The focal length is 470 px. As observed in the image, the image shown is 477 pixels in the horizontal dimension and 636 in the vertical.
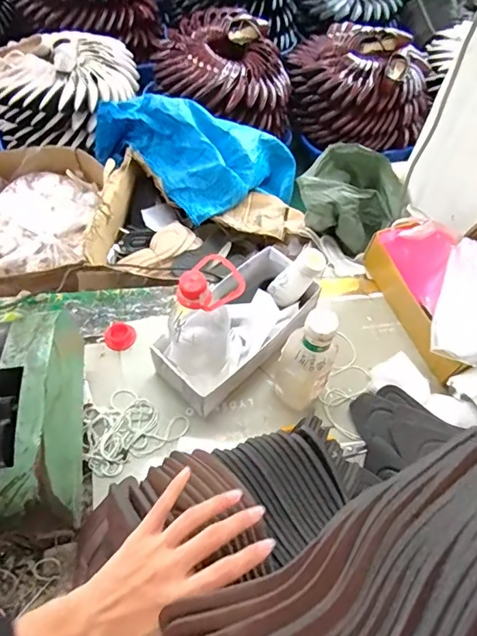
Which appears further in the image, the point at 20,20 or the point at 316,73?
the point at 20,20

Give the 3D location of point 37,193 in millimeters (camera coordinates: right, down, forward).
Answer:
(-581, -361, 1361)

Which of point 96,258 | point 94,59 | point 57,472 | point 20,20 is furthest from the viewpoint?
point 20,20

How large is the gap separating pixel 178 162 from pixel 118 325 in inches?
32.32

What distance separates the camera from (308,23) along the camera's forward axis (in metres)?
2.07

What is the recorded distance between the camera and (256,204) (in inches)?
58.60

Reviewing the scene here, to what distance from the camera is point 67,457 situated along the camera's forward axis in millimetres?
558

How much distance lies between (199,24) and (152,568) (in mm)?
1797

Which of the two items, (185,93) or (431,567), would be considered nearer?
(431,567)

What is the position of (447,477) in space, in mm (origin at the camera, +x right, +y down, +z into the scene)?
(114, 87, 257)

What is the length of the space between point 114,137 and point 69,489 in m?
1.19

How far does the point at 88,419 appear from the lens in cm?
72.6

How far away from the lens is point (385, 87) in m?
1.68

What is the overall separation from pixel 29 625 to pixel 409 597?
0.27 metres

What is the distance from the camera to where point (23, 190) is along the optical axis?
4.522 feet

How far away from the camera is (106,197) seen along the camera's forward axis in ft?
3.94

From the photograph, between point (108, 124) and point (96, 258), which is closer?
point (96, 258)

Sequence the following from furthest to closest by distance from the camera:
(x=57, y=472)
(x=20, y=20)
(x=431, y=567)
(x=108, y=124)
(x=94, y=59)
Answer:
1. (x=20, y=20)
2. (x=94, y=59)
3. (x=108, y=124)
4. (x=57, y=472)
5. (x=431, y=567)

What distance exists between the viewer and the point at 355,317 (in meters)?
0.87

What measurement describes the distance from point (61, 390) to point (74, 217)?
0.87m

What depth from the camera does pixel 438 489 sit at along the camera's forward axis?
25.2 cm

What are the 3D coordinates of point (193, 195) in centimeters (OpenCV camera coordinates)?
(-12.9, -35.5, 135.8)

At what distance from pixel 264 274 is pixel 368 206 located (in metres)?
0.50
